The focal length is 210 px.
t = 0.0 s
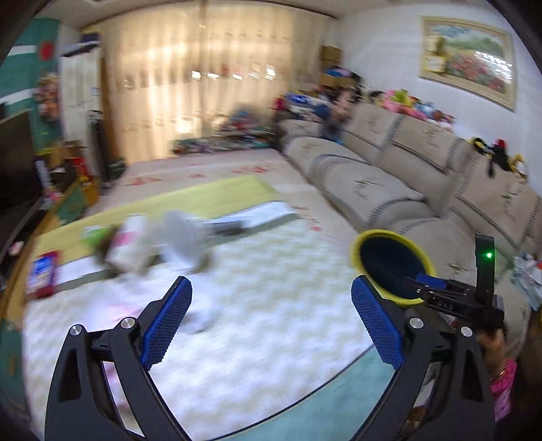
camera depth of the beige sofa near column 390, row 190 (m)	1.11
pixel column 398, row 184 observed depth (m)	1.21
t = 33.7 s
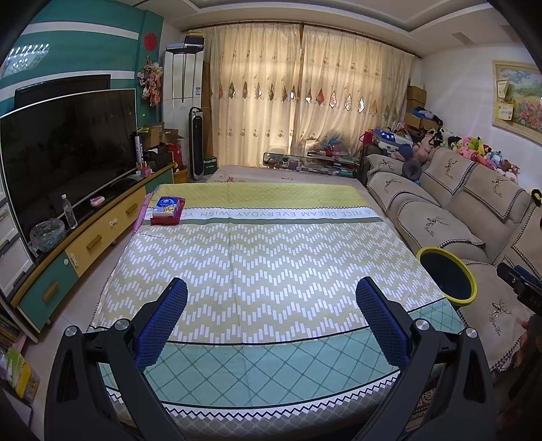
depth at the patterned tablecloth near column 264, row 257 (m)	0.36
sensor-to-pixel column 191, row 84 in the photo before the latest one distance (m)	2.07
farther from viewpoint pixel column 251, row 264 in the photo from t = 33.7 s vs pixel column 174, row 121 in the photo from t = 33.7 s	pixel column 174, row 121 in the photo from t = 33.7 s
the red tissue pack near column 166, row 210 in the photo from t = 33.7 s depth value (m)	0.42
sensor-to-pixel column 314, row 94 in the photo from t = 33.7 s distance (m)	2.41
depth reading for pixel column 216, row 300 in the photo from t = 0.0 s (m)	0.27
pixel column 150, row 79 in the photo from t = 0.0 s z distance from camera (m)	1.79
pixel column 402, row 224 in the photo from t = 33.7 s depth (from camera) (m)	1.33
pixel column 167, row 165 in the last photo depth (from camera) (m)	1.97
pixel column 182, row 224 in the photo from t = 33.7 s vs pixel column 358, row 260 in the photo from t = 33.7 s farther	pixel column 182, row 224 in the photo from t = 33.7 s
